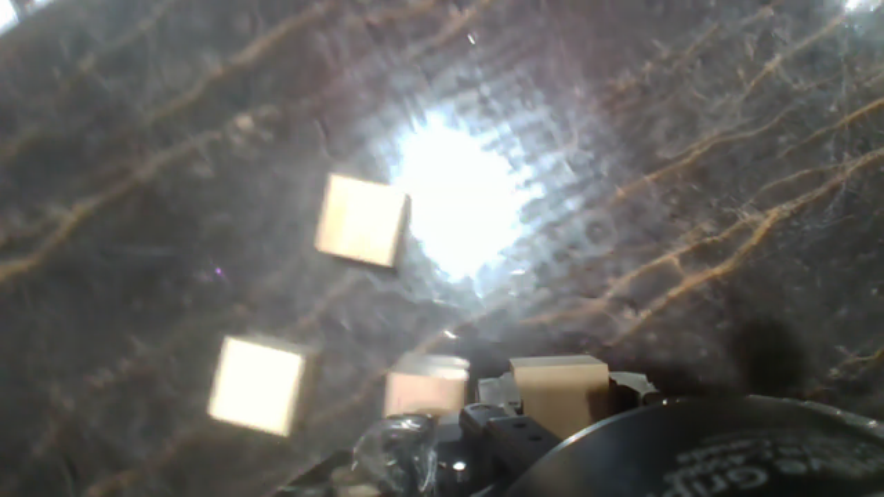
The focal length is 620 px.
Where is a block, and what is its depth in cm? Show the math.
Position in the image: (362, 220)
Edge pixels: (355, 263), (373, 182)
Apparent size = √((373 - 355)² + (263 - 182)²) = 83 px
True size ≈ 3.2 cm
Distance = focal length × true size / apparent size = 620 × 3.2 / 83 = 23.9 cm
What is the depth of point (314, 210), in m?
0.269
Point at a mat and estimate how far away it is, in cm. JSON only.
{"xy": [663, 152], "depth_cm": 26.4}
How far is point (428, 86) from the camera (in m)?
0.270
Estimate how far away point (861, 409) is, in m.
0.257
